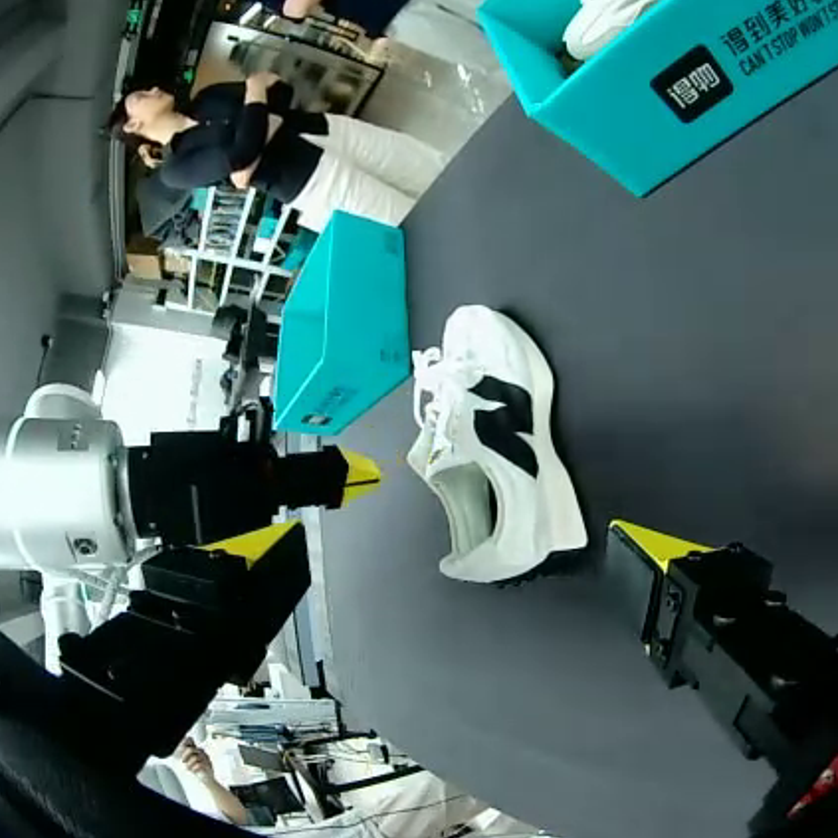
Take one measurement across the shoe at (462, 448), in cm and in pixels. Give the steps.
Actual size ≈ 13.1 cm
Edges: (408, 460), (550, 429)
Apparent size = sqrt((550 - 408)^2 + (460 - 429)^2) = 145 px
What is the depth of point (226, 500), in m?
0.218
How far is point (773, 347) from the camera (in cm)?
22.4
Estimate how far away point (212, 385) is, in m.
4.022
